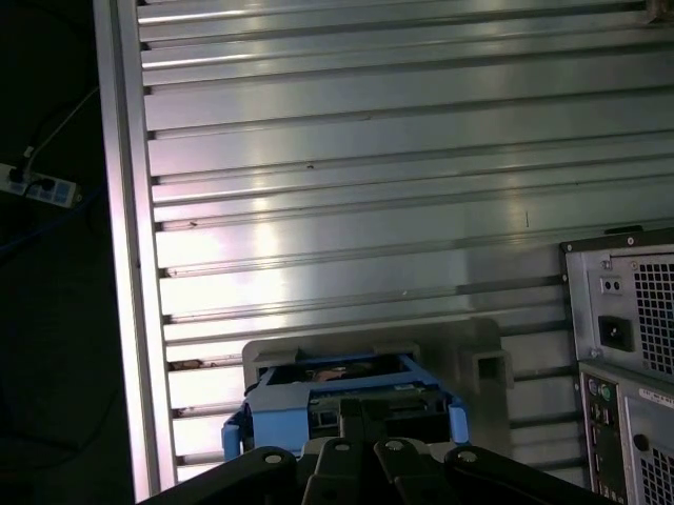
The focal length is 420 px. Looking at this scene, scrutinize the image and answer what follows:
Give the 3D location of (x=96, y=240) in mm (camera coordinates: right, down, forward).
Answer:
(-667, -51, 1156)

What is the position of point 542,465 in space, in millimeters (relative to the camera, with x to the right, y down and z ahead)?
(178, 177, 353)

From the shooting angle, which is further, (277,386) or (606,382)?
(606,382)

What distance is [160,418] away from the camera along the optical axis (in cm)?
35.0

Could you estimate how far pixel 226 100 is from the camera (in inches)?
14.19

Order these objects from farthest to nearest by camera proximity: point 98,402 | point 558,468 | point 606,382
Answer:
point 98,402 → point 558,468 → point 606,382

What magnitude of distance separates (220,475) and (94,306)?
1233 mm

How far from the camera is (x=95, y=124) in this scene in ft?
3.858

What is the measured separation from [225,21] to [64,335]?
3.621 ft

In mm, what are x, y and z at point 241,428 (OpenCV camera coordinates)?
(-45, 81, 199)

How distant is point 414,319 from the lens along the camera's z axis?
35.6cm

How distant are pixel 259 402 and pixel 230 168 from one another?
0.217 m

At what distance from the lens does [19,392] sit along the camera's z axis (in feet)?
3.738

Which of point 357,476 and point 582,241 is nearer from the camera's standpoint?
point 357,476

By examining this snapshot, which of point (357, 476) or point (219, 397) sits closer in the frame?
point (357, 476)

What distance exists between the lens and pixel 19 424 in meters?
1.138

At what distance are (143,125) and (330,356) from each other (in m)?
0.254

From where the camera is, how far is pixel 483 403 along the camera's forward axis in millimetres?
350

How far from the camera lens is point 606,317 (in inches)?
12.77

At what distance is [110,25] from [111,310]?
96.6 cm

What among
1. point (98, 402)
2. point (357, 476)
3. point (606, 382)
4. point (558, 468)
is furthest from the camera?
point (98, 402)

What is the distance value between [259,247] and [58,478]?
1.217 metres

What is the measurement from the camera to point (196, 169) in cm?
35.8
